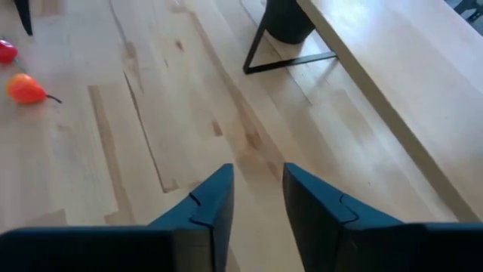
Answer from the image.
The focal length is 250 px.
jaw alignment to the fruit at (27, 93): Left 22.9 centimetres, up 0.7 centimetres
